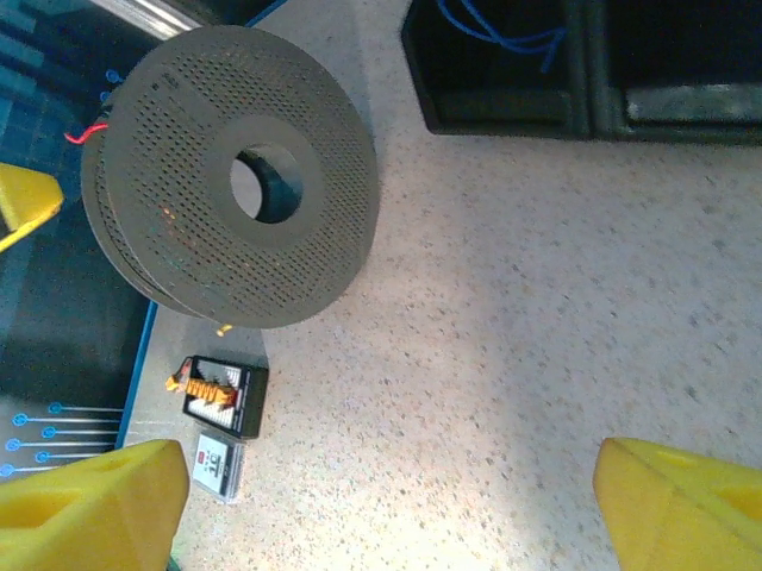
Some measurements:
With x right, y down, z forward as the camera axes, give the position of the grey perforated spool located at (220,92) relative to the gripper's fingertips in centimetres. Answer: (-10.2, -15.8, 19.6)
